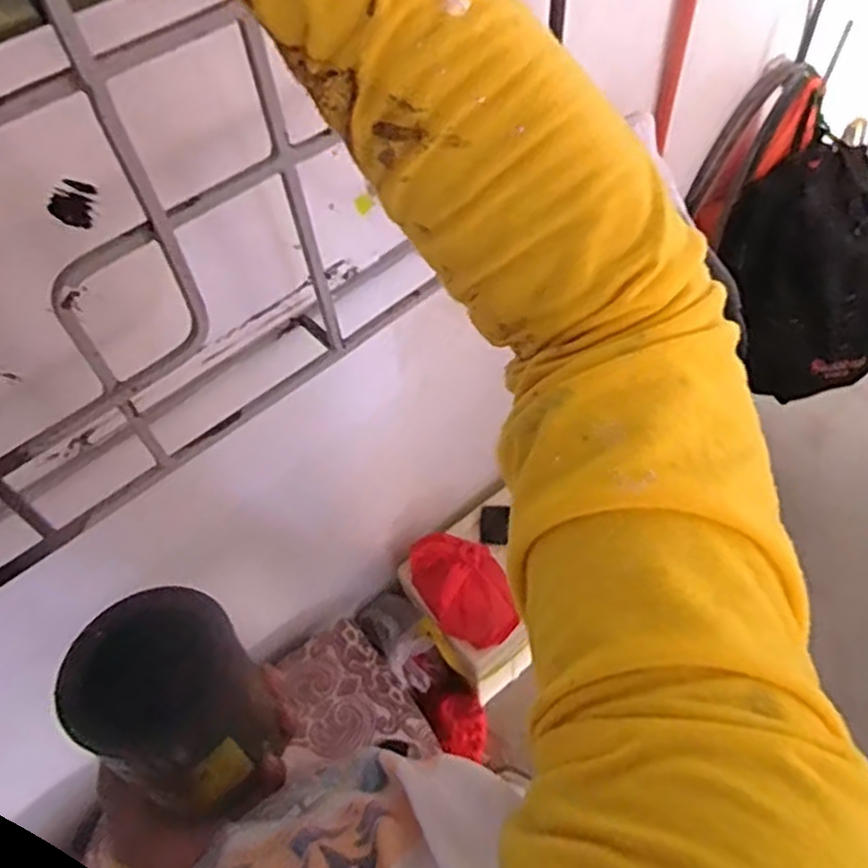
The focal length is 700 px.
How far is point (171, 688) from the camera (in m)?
0.422
